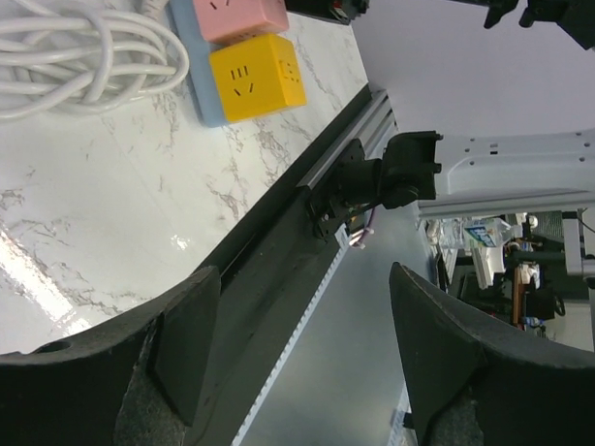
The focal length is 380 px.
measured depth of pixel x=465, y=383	7.6 centimetres.
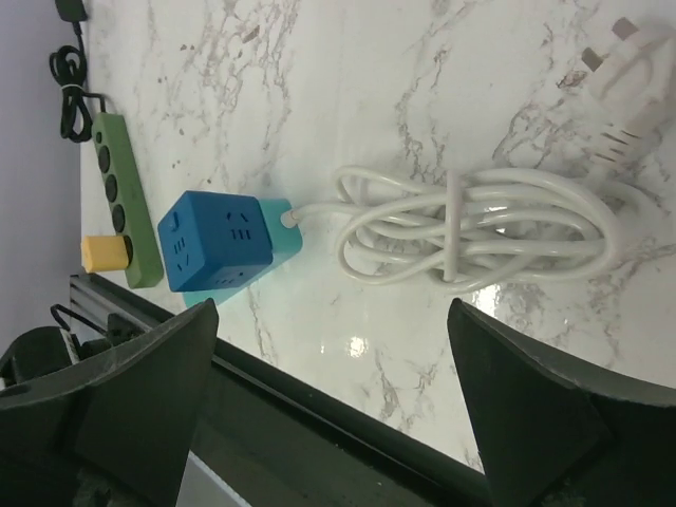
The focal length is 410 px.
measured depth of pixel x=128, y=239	51.1 centimetres.
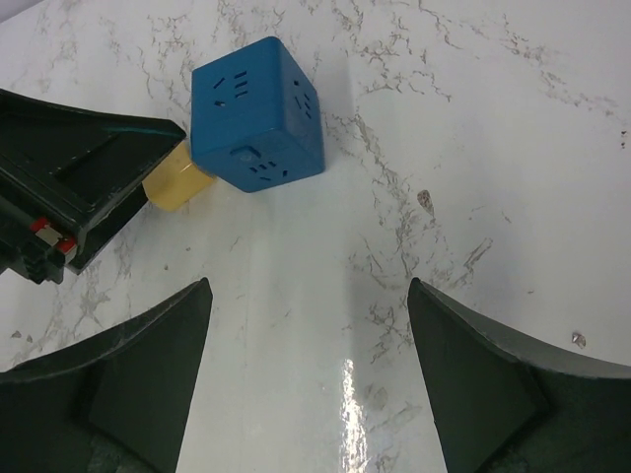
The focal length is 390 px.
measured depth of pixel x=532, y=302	17.8 centimetres.
